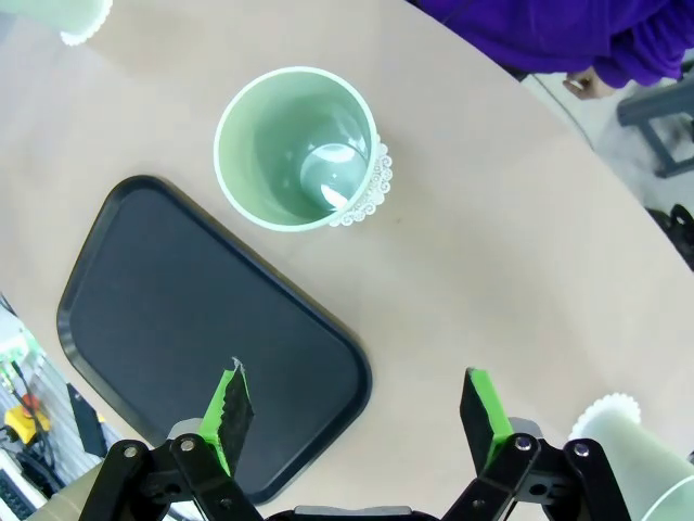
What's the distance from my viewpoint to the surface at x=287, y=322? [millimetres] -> 364
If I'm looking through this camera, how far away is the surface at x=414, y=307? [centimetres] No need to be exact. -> 35
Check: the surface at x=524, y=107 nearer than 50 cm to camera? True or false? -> True
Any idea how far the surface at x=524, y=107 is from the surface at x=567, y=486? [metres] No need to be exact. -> 0.32
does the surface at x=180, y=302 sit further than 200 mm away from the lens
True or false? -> True
